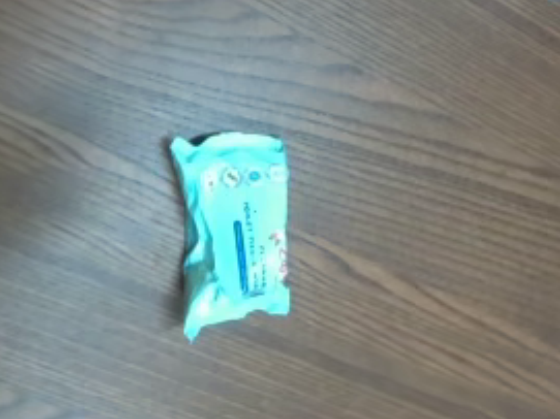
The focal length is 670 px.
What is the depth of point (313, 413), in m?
0.471
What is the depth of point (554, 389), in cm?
52.8
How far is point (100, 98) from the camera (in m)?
0.418
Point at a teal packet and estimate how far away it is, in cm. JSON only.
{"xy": [232, 170], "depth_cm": 42.1}
